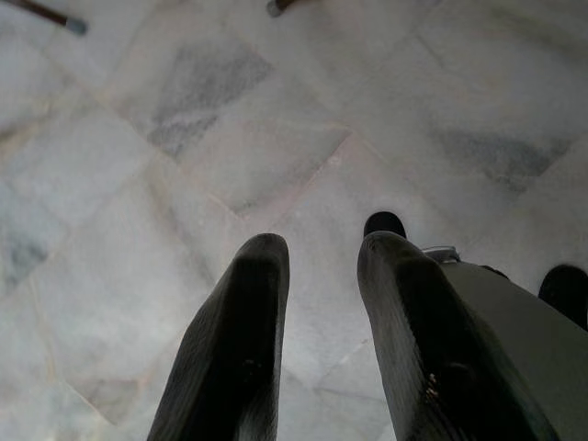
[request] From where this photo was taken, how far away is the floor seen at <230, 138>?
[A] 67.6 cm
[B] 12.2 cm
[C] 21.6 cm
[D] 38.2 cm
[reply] A
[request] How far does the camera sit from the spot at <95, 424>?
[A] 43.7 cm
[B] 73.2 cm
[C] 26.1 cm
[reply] B
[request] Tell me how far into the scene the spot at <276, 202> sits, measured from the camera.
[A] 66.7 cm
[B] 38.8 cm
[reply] A
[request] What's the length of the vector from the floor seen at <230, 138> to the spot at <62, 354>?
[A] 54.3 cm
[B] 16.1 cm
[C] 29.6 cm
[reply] A
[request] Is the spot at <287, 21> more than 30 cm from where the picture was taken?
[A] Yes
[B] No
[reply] A
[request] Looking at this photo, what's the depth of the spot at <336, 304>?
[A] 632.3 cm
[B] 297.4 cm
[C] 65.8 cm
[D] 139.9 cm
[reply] C
